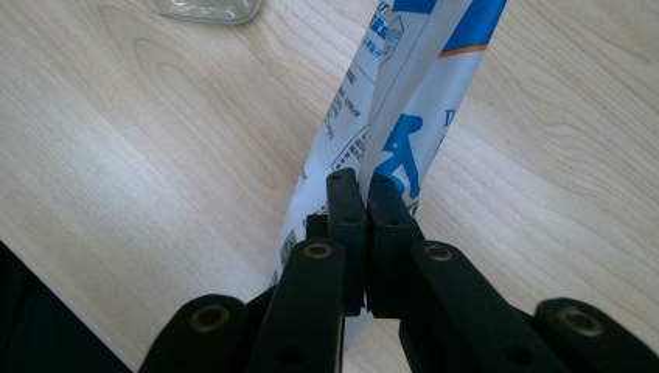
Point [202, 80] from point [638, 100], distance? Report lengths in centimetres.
approximately 27.7 cm
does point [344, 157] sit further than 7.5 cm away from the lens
yes
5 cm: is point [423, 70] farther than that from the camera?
yes
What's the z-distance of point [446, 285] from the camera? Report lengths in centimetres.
approximately 6.3 cm
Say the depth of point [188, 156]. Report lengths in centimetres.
approximately 20.3 cm
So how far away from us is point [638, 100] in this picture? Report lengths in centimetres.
approximately 21.7 cm
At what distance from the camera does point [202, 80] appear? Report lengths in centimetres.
approximately 20.6 cm
